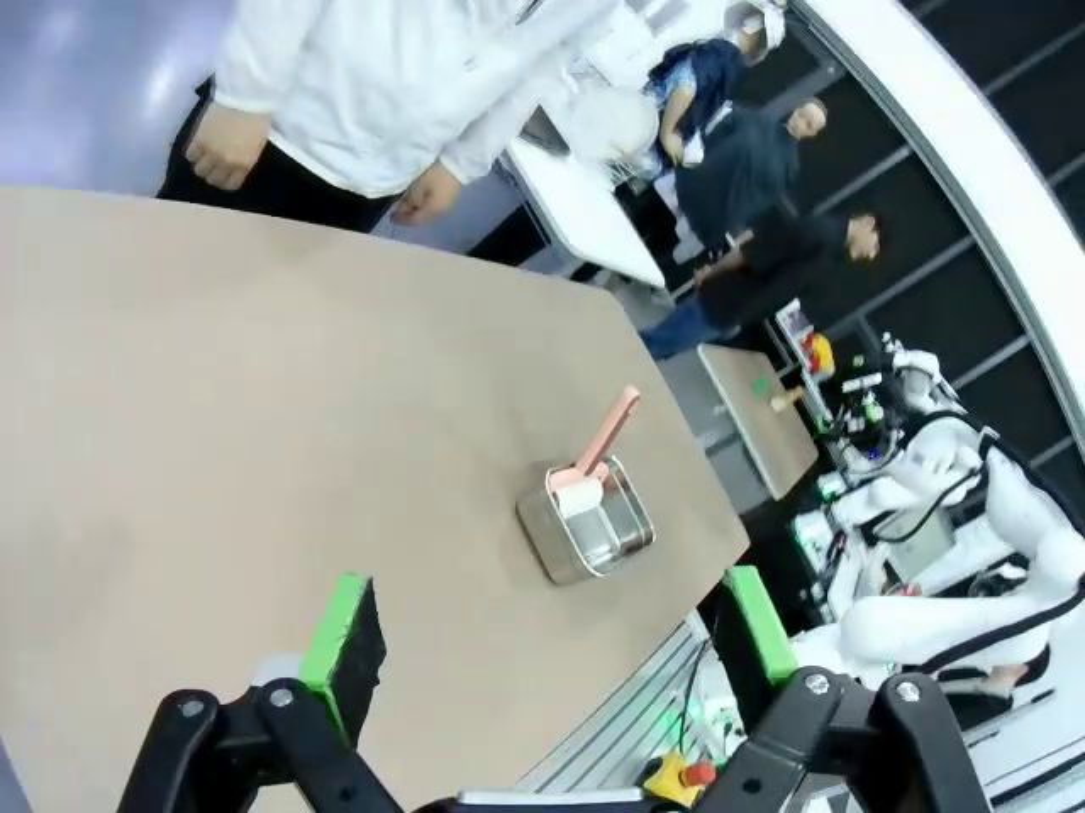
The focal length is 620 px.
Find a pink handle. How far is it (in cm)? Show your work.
Location: (594, 456)
Edges: (582, 472), (635, 390)
Apparent span = √((635 − 582)² + (472 − 390)²) = 98 px
Real span ≈ 10.8 cm
Distance from the camera = focal length × real span ÷ apparent span = 620 × 10.8 ÷ 98 = 68.3 cm
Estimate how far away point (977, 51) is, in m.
2.879
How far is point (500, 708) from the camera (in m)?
0.487
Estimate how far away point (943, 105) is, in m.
3.129
